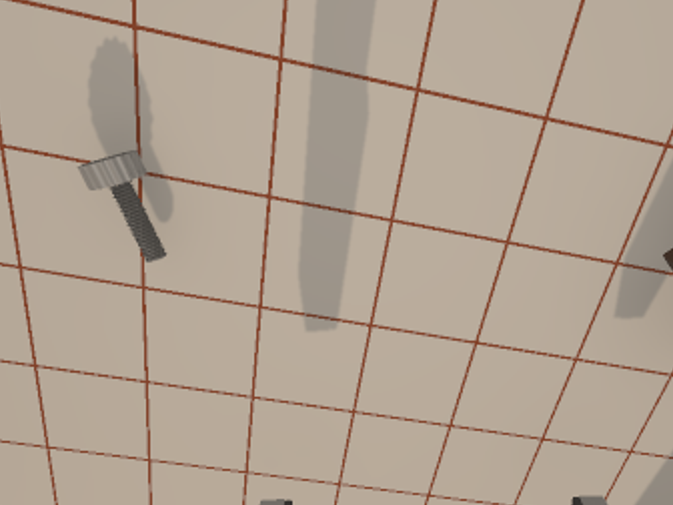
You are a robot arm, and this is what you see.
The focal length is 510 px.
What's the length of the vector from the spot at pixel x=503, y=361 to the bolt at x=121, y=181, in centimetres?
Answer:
roughly 12.1 cm
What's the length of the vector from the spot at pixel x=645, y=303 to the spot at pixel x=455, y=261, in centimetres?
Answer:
roughly 6.3 cm
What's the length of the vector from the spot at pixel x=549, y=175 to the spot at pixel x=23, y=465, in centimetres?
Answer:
roughly 20.5 cm
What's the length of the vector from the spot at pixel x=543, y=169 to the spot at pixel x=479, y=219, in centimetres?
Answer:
roughly 2.2 cm
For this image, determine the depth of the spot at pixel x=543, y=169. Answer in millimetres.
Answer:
roughly 139 mm
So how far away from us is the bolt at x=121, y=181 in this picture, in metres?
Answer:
roughly 0.138 m
